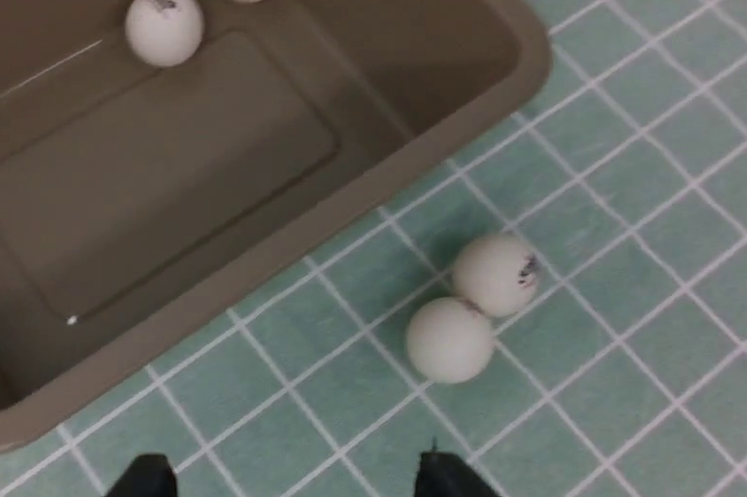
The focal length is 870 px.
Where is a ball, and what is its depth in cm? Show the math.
Location: (449, 339)
Opposite edges: (412, 319), (486, 366)
Size in pixels = sqrt((486 - 412)**2 + (366 - 319)**2) = 88 px
Actual size ~ 3.8 cm
Distance = focal length * actual size / size in pixels = 870 * 3.8 / 88 = 37.6 cm
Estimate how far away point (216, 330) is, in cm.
41.6
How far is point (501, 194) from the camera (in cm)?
45.3
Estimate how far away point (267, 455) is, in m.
0.39
